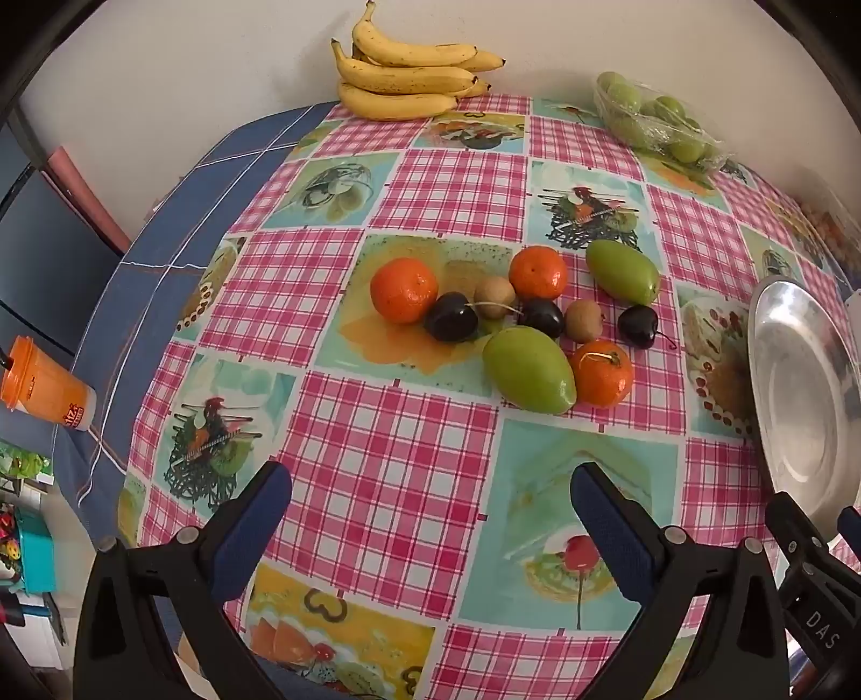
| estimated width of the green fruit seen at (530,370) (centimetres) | 3.8 |
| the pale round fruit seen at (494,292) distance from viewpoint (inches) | 7.4 |
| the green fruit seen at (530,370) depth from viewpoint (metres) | 0.158 |
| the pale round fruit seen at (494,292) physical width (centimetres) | 2.5 |
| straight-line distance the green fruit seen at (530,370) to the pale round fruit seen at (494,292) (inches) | 2.2 |
